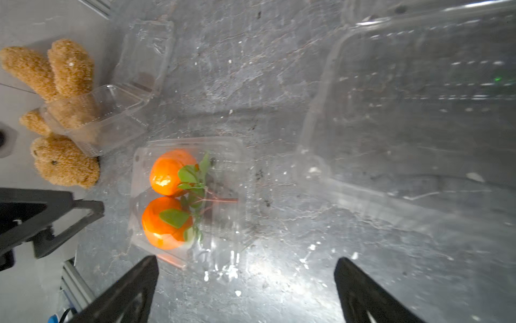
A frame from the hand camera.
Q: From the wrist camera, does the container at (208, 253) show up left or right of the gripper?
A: left
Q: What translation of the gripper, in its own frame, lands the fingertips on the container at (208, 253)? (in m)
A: 0.057 to the left; 0.130 down; 0.108 forward
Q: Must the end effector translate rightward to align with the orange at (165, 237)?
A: no
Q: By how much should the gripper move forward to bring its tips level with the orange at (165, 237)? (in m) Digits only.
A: 0.083
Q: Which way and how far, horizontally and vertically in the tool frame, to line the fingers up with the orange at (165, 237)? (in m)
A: 0.094 to the left; 0.073 down
